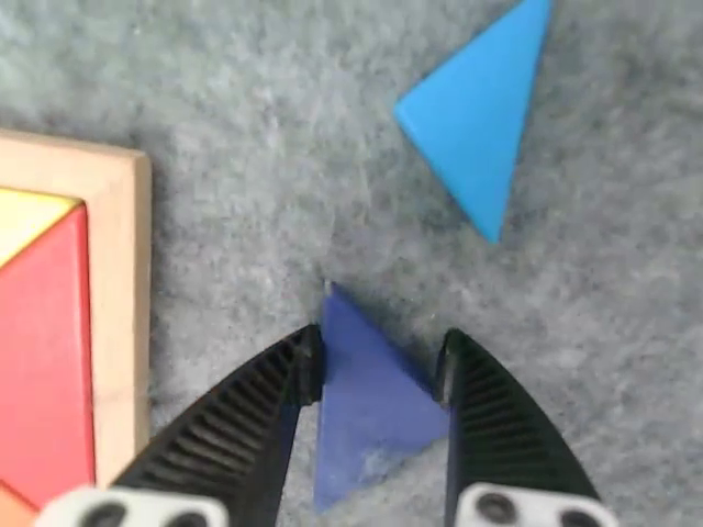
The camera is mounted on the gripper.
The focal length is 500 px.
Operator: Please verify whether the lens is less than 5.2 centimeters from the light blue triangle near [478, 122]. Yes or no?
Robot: no
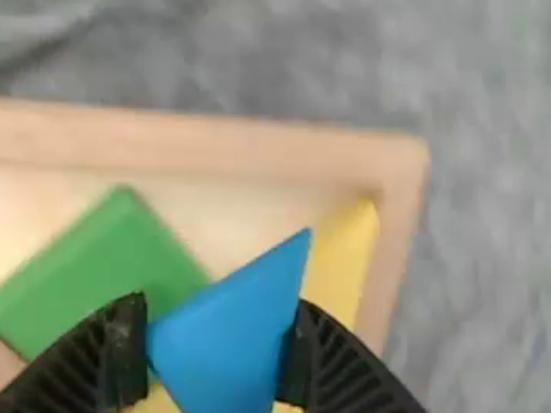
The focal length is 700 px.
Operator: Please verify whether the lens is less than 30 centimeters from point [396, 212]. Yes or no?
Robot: yes
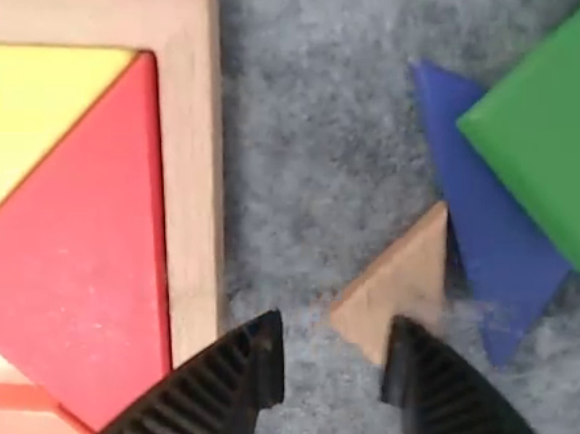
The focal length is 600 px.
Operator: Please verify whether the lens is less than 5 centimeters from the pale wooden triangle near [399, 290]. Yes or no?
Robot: no
